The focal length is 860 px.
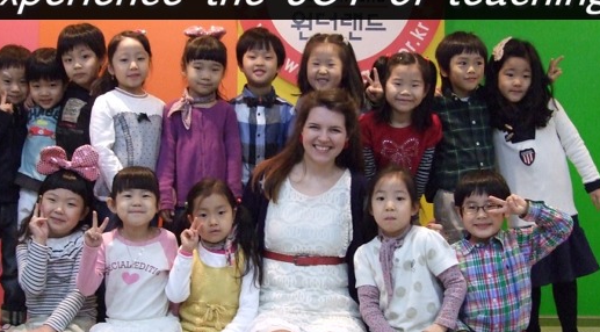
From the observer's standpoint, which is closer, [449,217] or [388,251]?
[388,251]

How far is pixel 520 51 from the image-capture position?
3.24 metres

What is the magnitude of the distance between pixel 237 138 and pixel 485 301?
1.07 metres

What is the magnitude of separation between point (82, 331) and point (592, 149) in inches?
103

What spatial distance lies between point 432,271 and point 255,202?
2.08ft

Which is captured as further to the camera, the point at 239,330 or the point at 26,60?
the point at 26,60

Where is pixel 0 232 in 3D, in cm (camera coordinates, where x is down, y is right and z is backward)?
(26, -119, -336)

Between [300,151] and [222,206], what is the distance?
33 cm

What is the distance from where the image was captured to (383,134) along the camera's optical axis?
314 cm

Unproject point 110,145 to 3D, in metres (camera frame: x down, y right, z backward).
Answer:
(-0.07, -0.69, -3.13)

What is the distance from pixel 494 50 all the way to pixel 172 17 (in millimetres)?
1714

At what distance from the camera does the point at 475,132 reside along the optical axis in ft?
10.6

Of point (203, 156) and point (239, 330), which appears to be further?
point (203, 156)

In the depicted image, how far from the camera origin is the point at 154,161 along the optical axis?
10.5ft

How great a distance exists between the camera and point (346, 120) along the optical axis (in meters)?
2.79

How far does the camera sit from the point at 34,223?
267 centimetres

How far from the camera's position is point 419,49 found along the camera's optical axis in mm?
4213

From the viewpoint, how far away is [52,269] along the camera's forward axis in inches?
110

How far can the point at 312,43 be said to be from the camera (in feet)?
10.5

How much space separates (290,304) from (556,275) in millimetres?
1056

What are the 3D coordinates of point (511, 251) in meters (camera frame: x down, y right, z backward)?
(0.27, 0.67, -2.72)
